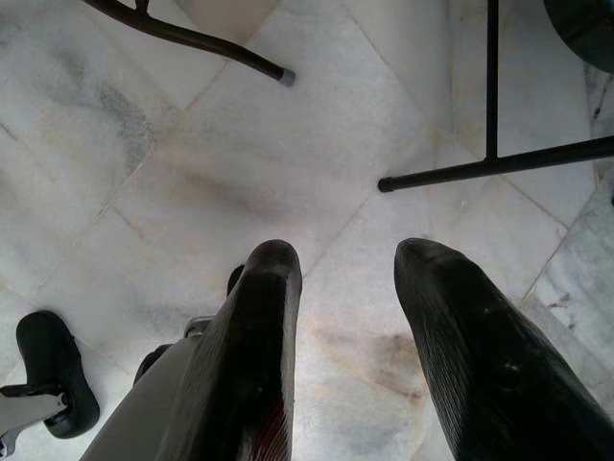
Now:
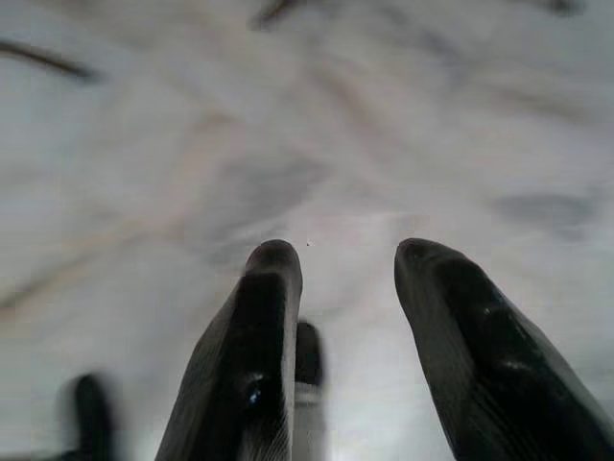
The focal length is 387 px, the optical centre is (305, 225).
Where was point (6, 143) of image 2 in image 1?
out of view
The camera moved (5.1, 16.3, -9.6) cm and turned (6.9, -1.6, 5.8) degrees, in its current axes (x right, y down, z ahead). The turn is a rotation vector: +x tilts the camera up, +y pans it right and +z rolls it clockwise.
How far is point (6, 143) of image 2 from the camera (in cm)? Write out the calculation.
In image 1: out of view, so can't triangulate
Depth by eye ≈ 78.0 cm
